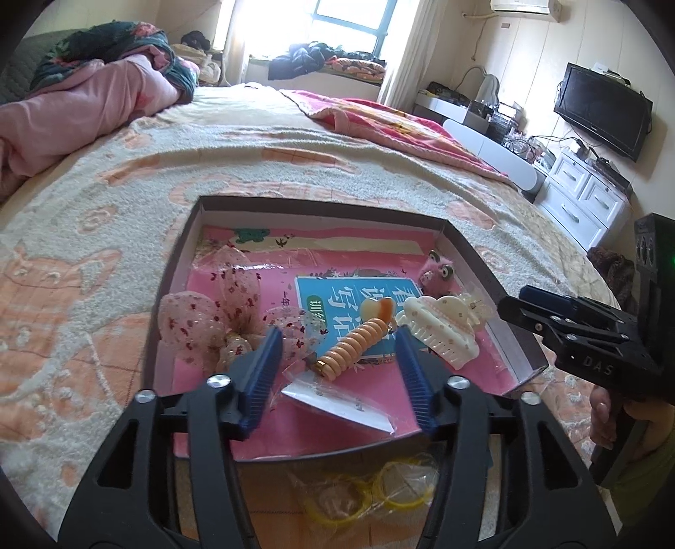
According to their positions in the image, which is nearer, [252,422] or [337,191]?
[252,422]

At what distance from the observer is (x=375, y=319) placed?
0.19m

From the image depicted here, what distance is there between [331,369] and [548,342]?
140 mm

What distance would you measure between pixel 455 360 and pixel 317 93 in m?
2.71

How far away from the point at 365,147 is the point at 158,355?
0.53m

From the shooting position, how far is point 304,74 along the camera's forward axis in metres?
2.02

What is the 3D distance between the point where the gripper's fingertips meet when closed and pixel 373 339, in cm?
5.9

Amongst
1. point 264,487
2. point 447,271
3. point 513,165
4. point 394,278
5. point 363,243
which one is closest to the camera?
point 264,487

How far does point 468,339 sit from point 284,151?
40.7 centimetres

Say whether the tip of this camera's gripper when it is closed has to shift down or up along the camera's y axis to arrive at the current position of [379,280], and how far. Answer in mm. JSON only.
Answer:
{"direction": "up", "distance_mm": 24}

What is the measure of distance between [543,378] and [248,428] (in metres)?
0.29

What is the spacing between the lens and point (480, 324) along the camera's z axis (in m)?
0.20

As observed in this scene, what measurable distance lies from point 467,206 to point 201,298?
1.572 feet

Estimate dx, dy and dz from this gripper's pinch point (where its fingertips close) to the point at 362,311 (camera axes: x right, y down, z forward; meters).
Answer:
(0.021, -0.001, 0.076)

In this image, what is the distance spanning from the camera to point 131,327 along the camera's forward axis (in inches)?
5.76

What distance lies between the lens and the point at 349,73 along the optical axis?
2096 mm

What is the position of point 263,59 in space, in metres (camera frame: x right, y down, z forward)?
(-0.716, -2.051, 1.851)

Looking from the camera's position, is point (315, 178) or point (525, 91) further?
point (525, 91)

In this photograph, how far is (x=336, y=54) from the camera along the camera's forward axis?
202.1cm

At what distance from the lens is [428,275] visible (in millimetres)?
243

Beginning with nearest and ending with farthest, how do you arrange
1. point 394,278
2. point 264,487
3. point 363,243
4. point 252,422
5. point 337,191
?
point 252,422 → point 264,487 → point 394,278 → point 363,243 → point 337,191

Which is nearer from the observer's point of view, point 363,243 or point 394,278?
point 394,278

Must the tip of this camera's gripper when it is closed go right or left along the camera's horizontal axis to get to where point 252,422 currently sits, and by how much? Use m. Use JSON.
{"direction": "left", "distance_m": 0.026}

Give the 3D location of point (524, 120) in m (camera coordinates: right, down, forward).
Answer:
(1.577, -1.255, 1.488)

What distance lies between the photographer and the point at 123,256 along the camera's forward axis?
0.19 m

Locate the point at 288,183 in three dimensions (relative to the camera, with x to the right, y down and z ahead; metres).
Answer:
(-0.070, -0.124, 0.361)

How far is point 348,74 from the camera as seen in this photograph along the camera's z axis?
210.4 cm
